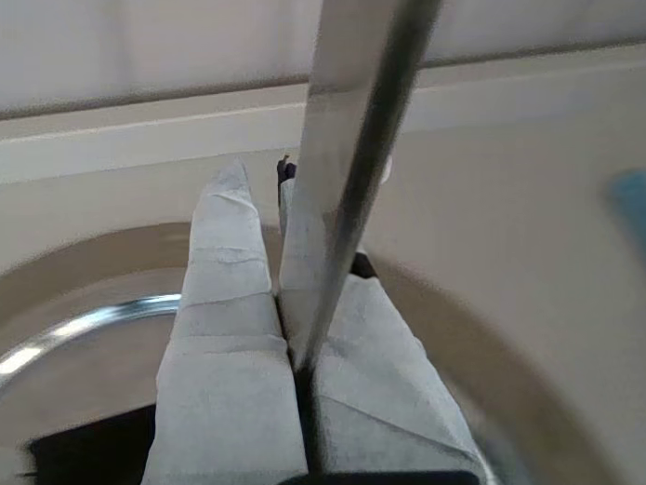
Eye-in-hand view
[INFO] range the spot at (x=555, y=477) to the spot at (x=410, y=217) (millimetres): 123
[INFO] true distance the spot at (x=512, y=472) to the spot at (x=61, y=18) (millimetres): 259
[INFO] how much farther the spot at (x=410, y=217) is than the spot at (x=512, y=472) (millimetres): 62
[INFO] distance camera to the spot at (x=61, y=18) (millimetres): 245
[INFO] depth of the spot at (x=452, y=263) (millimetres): 291
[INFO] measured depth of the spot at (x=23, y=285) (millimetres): 247
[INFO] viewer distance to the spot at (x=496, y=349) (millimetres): 269
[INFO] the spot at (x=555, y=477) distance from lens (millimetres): 242
